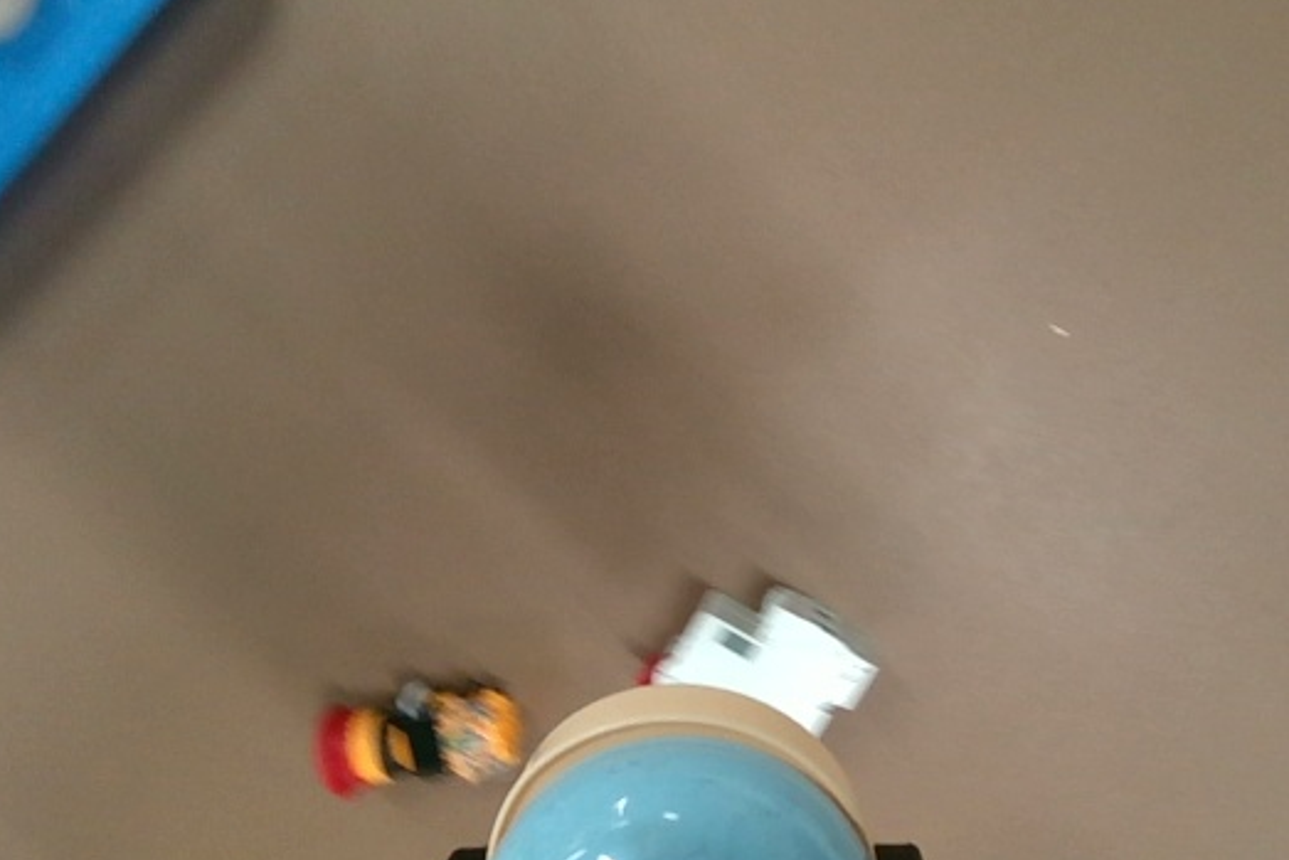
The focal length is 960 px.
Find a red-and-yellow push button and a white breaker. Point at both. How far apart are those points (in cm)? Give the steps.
Red-and-yellow push button: pixel (425, 735), depth ~ 38.7 cm
White breaker: pixel (782, 656), depth ~ 36.2 cm
Difference across the image ~ 14.8 cm
Depth difference = 38.7 - 36.2 = 2.5 cm
Distance = sqrt(difference across the image**2 + depth difference**2) = sqrt(14.8**2 + 2.5**2) = 15.0 cm
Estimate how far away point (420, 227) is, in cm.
37.5
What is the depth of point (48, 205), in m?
0.39
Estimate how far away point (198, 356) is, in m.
0.39
